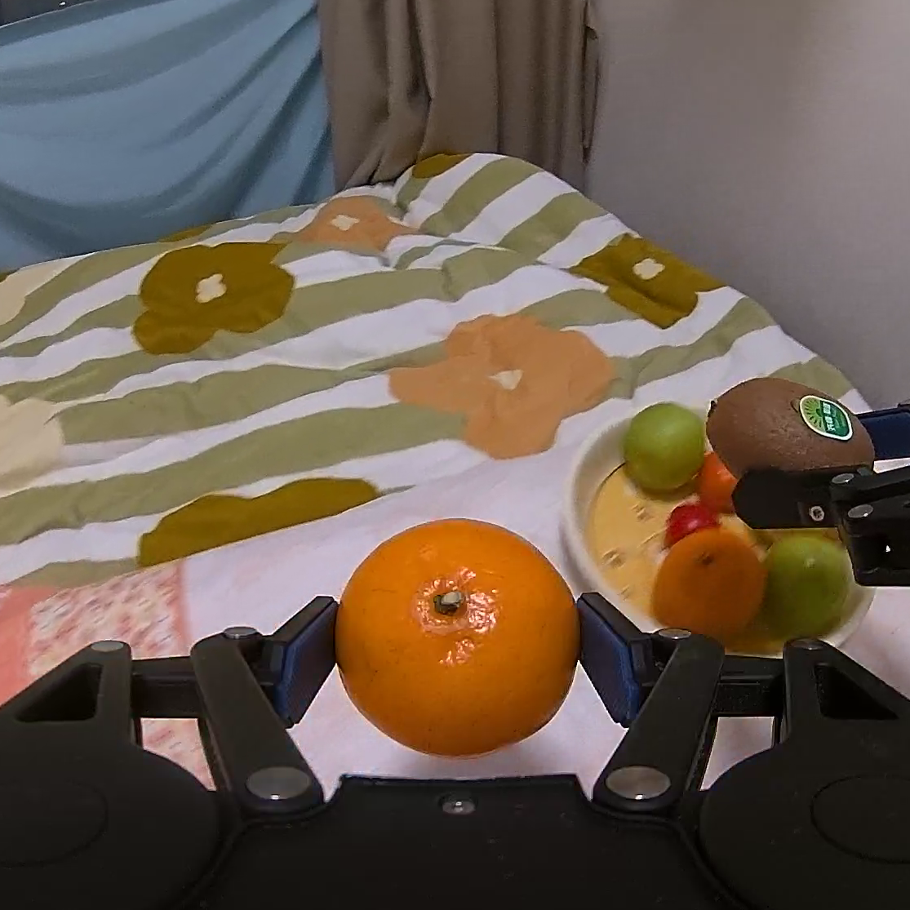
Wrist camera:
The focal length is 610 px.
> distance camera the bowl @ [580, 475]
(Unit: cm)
Approximately 35.6 cm.
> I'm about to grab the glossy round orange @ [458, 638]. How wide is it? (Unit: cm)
Looks like 5.5 cm.
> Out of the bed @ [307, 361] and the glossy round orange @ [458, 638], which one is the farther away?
It would be the bed.
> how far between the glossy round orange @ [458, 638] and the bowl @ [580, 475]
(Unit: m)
It's about 0.245 m.
